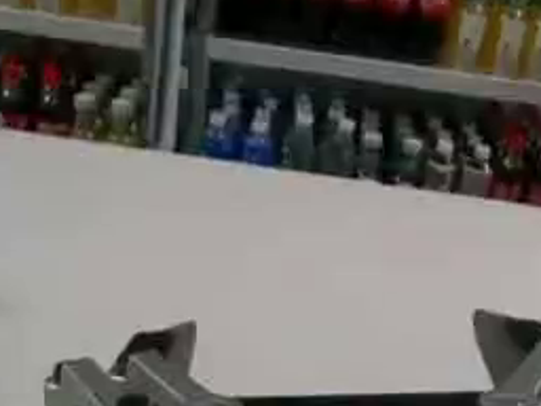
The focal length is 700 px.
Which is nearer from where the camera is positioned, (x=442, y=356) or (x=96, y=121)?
(x=442, y=356)

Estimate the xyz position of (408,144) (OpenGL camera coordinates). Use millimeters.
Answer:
(270, 113, -1343)

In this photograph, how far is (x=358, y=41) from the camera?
1.293 m

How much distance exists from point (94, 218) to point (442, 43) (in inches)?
37.94

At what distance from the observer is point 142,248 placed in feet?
1.540

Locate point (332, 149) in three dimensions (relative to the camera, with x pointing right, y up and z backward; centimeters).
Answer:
(12.2, 10.4, -134.0)

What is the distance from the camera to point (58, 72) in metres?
1.352

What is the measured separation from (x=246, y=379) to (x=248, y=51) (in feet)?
3.172

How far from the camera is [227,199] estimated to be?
1.810 feet

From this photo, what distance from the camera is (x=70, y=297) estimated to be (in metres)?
0.411

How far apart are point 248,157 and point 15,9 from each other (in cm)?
49.2

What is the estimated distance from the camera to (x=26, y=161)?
0.564m

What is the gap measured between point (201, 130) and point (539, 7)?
670mm

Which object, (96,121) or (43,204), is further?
(96,121)

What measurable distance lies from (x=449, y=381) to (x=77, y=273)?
22.7 centimetres

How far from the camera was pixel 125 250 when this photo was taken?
0.464 meters

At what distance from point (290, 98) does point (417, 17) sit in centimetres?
33.8

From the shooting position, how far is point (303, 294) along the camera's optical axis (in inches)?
17.44

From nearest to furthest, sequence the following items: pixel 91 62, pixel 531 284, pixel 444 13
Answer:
pixel 531 284 → pixel 444 13 → pixel 91 62

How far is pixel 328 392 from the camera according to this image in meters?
0.365

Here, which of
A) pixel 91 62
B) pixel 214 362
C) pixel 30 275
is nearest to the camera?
pixel 214 362

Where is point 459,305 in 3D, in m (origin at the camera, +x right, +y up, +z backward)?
(0.125, -0.067, -0.456)

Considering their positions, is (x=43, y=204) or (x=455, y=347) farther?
(x=43, y=204)
